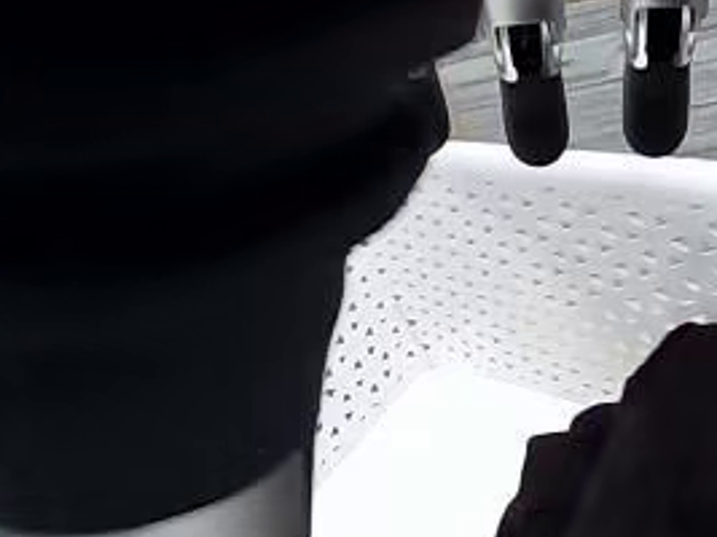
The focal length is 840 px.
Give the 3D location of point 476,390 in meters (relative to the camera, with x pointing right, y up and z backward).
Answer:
(0.059, -0.062, -0.422)

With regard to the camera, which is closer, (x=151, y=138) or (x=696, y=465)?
(x=151, y=138)

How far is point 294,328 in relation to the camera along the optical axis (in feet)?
0.23

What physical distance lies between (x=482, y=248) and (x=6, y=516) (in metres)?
0.30

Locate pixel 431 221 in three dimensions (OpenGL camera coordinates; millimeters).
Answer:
(32, 21, -373)

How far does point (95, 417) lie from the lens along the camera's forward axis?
69 millimetres

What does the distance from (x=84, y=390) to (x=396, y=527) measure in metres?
0.35

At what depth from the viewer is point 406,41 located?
0.210 ft

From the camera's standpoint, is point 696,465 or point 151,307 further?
point 696,465

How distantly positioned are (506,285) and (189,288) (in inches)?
12.30

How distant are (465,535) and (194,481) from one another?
324mm

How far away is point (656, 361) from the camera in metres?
0.25

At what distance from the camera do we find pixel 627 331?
1.096 ft

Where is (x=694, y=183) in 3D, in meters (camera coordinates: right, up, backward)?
(0.111, 0.028, -0.266)

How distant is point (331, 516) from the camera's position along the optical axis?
1.386 feet

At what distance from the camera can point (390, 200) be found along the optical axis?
2.71 inches

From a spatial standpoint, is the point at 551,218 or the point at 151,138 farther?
the point at 551,218

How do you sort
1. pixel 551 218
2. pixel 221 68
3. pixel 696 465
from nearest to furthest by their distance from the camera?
pixel 221 68, pixel 696 465, pixel 551 218

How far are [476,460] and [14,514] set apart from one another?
0.34 meters

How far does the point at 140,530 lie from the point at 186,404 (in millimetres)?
14

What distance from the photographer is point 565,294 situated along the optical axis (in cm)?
34.6

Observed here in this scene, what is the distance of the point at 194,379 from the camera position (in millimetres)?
69

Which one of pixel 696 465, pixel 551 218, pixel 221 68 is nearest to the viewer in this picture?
pixel 221 68
